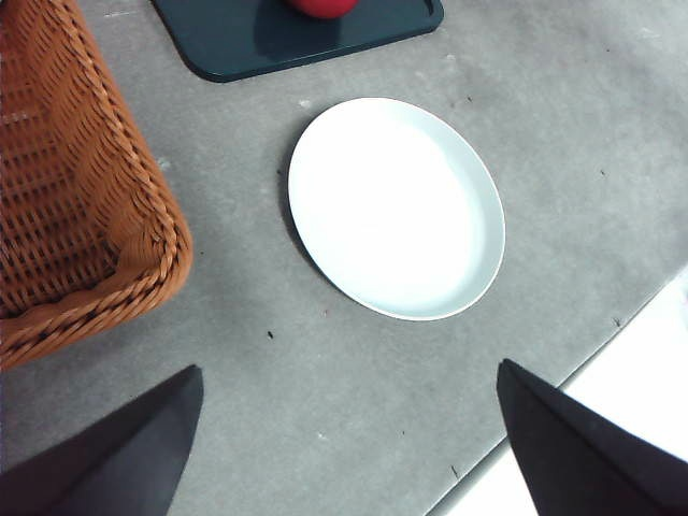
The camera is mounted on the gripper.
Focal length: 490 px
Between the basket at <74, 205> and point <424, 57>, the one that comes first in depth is the basket at <74, 205>.
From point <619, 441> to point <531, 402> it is 0.020 meters.
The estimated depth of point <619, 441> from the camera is 0.082 meters.
